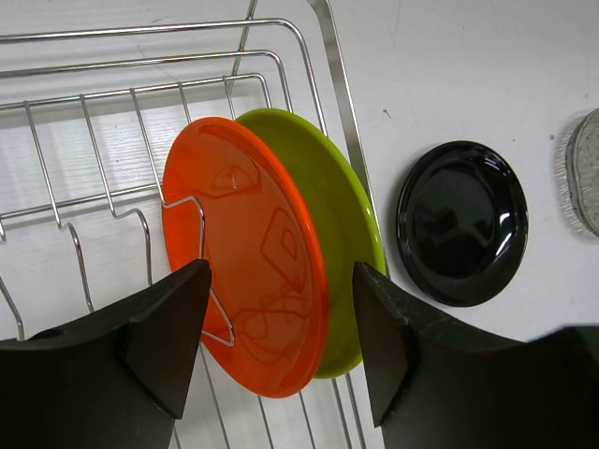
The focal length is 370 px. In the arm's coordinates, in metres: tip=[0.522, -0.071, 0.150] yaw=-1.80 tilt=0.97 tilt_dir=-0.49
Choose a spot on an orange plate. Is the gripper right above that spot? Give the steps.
Orange plate: pixel (263, 248)
Spot straight below the gripper: (263, 265)
Gap right in the picture ≈ 0.000 m
Gap up in the picture ≈ 0.008 m
Picture right, in the arm's axes = (cos(yaw), sin(yaw)) = (cos(-1.80), sin(-1.80)) = (-0.227, -0.974)
Picture up, in the arm's axes = (-sin(yaw), cos(yaw)) = (0.974, -0.227)
Move = gap right * picture right + gap up * picture up = 0.000 * (-0.227, -0.974) + 0.008 * (0.974, -0.227) = (0.008, -0.002) m
Goal = tip + move = (0.522, -0.071) + (0.008, -0.002) = (0.530, -0.073) m
Length of the move = sqrt(0.008^2 + (-0.002)^2) = 0.008 m
Lined up (within 0.02 m)? 0.008 < 0.02, so yes
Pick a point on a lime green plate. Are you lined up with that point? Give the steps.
Lime green plate: pixel (335, 198)
Spot straight below the gripper: (263, 265)
Gap right in the picture ≈ 0.027 m
Gap up in the picture ≈ 0.030 m
Picture right, in the arm's axes = (cos(yaw), sin(yaw)) = (cos(-1.80), sin(-1.80)) = (-0.227, -0.974)
Picture up, in the arm's axes = (-sin(yaw), cos(yaw)) = (0.974, -0.227)
Move = gap right * picture right + gap up * picture up = 0.027 * (-0.227, -0.974) + 0.030 * (0.974, -0.227) = (0.023, -0.033) m
Goal = tip + move = (0.522, -0.071) + (0.023, -0.033) = (0.545, -0.104) m
Length of the move = sqrt(0.023^2 + (-0.033)^2) = 0.040 m
Lined up (within 0.02 m)? 0.040 >= 0.02, so no
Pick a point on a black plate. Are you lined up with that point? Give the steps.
Black plate: pixel (462, 219)
Spot straight below the gripper: (263, 265)
Gap right in the picture ≈ 0.219 m
Gap up in the picture ≈ 0.031 m
Picture right, in the arm's axes = (cos(yaw), sin(yaw)) = (cos(-1.80), sin(-1.80)) = (-0.227, -0.974)
Picture up, in the arm's axes = (-sin(yaw), cos(yaw)) = (0.974, -0.227)
Move = gap right * picture right + gap up * picture up = 0.219 * (-0.227, -0.974) + 0.031 * (0.974, -0.227) = (-0.020, -0.220) m
Goal = tip + move = (0.522, -0.071) + (-0.020, -0.220) = (0.502, -0.291) m
Length of the move = sqrt((-0.020)^2 + (-0.220)^2) = 0.221 m
Lined up (within 0.02 m)? 0.221 >= 0.02, so no
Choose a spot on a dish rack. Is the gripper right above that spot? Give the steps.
Dish rack: pixel (30, 117)
Spot straight below the gripper: (263, 265)
Gap right in the picture ≈ -0.126 m
Gap up in the picture ≈ 0.091 m
Picture right, in the arm's axes = (cos(yaw), sin(yaw)) = (cos(-1.80), sin(-1.80)) = (-0.227, -0.974)
Picture up, in the arm's axes = (-sin(yaw), cos(yaw)) = (0.974, -0.227)
Move = gap right * picture right + gap up * picture up = -0.126 * (-0.227, -0.974) + 0.091 * (0.974, -0.227) = (0.117, 0.102) m
Goal = tip + move = (0.522, -0.071) + (0.117, 0.102) = (0.639, 0.031) m
Length of the move = sqrt(0.117^2 + 0.102^2) = 0.155 m
Lined up (within 0.02 m)? 0.155 >= 0.02, so no
